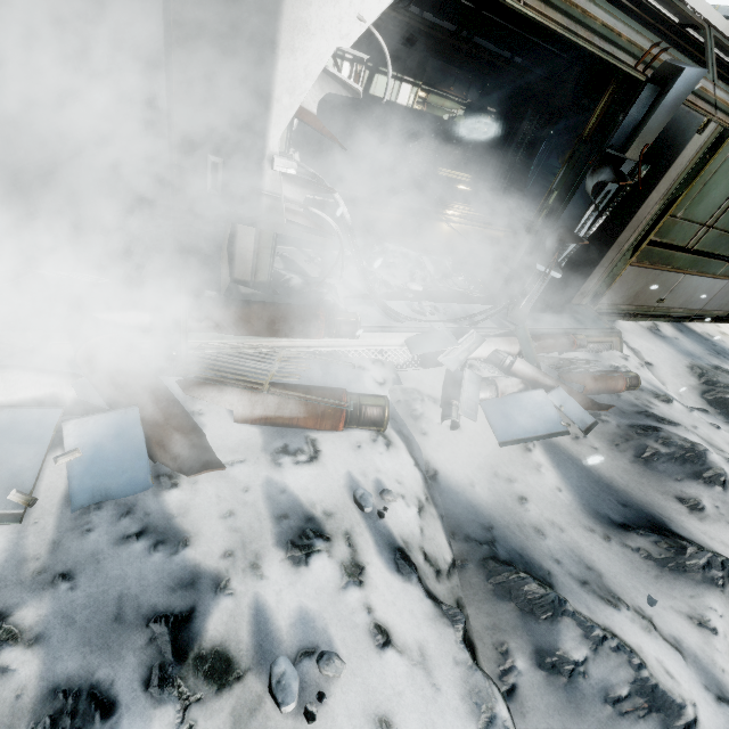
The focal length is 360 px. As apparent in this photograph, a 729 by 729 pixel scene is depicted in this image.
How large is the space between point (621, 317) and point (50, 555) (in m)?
8.18

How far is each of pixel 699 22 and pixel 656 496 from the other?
5.89m

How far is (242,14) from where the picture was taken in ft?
6.86

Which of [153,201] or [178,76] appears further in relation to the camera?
[153,201]

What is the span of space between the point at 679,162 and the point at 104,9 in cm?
626

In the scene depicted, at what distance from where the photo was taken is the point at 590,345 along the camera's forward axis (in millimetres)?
5637

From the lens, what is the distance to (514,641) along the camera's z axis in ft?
7.59

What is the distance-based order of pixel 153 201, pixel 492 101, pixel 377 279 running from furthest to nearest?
1. pixel 492 101
2. pixel 377 279
3. pixel 153 201

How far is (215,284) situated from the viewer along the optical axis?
10.4 ft

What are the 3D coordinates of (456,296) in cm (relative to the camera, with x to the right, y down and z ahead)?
(126, -93, 499)

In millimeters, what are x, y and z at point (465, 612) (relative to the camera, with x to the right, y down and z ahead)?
(673, 1653, 2432)

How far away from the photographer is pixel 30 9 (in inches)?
84.0

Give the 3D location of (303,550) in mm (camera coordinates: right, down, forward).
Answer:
(-325, 992, 1942)

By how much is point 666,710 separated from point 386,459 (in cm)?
216

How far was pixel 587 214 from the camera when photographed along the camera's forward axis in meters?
4.13

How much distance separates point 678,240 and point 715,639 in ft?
18.3

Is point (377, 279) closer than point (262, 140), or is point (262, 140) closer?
point (262, 140)

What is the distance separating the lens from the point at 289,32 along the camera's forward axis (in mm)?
2148

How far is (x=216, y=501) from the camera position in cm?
217

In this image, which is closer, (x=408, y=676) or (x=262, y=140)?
(x=408, y=676)

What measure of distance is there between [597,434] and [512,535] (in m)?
1.84

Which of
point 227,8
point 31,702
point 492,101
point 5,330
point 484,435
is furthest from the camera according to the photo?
point 492,101

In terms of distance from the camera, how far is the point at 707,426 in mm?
4316
